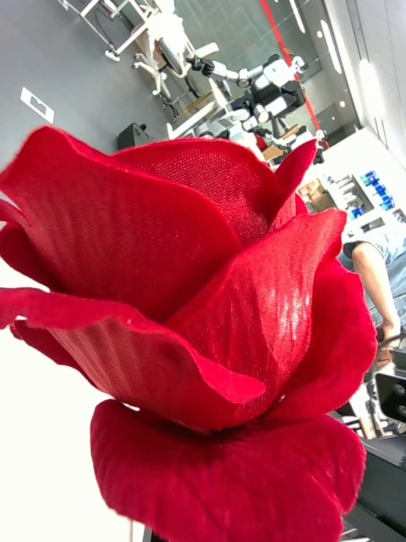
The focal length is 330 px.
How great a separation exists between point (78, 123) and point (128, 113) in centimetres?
107.6

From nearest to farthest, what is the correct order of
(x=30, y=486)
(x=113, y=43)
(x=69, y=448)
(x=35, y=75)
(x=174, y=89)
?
1. (x=30, y=486)
2. (x=69, y=448)
3. (x=35, y=75)
4. (x=113, y=43)
5. (x=174, y=89)

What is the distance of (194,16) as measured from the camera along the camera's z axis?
4565 mm

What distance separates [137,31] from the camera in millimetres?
3930

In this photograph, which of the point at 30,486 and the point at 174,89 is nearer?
the point at 30,486

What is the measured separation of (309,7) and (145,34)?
270.2 centimetres

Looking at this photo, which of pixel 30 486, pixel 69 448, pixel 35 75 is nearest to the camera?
pixel 30 486

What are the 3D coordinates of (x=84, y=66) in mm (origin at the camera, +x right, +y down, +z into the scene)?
(-1061, -1857, 2977)

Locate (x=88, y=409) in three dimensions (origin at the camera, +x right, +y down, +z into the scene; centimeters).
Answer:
(-17.5, 21.5, 51.2)

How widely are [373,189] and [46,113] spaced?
4943mm

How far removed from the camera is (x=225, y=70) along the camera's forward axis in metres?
2.691

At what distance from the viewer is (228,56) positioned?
5.235 meters

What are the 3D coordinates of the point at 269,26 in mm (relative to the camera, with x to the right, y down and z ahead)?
(1053, -3777, 5065)

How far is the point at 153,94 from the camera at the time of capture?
14.477ft

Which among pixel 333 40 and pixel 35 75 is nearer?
pixel 35 75

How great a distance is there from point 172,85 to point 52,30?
8.059 ft

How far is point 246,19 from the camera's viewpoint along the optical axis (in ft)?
15.967

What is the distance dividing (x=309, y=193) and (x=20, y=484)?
594.8 centimetres

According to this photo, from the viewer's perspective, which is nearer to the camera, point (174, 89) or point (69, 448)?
point (69, 448)

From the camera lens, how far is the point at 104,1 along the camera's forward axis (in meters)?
3.790

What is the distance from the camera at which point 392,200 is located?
5.163m

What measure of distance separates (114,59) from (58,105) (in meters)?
1.881

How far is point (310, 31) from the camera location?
5.333 meters
